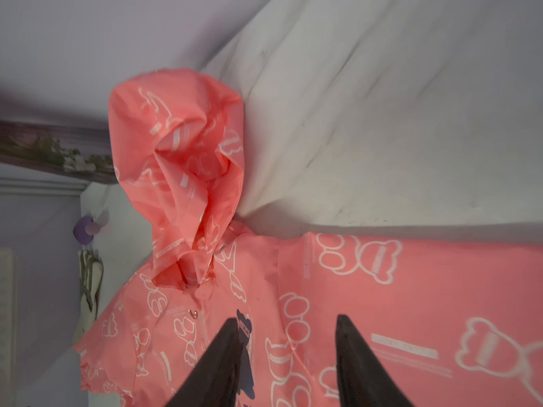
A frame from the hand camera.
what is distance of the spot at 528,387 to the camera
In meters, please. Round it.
0.12
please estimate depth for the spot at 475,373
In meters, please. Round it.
0.13
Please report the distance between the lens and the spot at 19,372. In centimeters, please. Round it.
57
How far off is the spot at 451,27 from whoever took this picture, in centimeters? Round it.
15
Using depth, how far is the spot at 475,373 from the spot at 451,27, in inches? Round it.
8
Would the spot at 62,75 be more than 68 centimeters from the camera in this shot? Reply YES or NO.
NO
